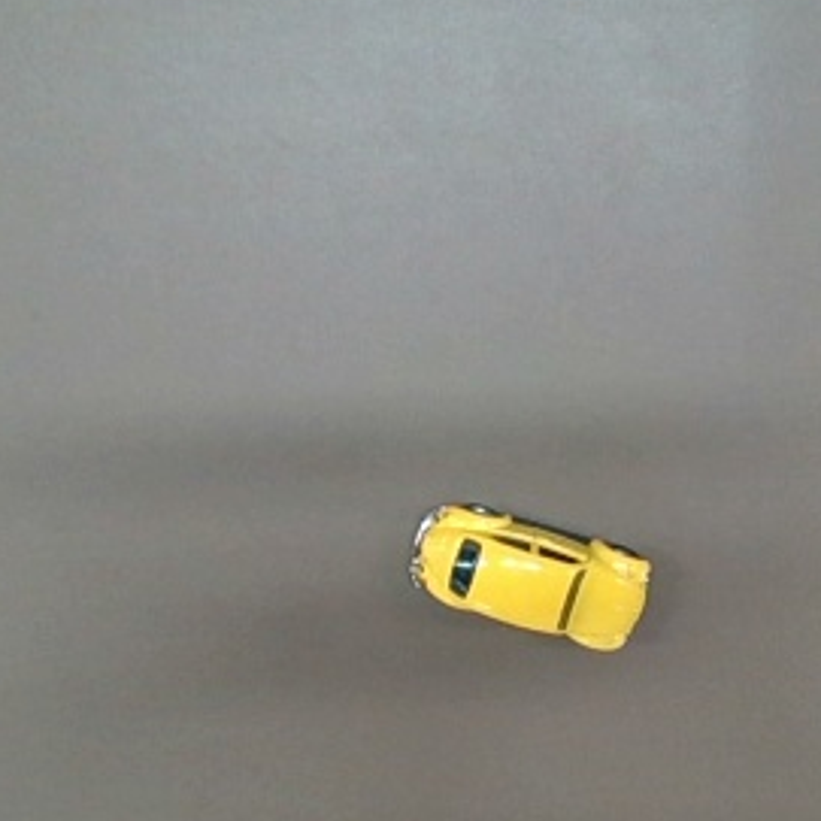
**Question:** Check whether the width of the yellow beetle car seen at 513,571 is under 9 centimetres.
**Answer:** yes

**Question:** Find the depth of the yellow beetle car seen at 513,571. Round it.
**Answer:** 0.52 metres

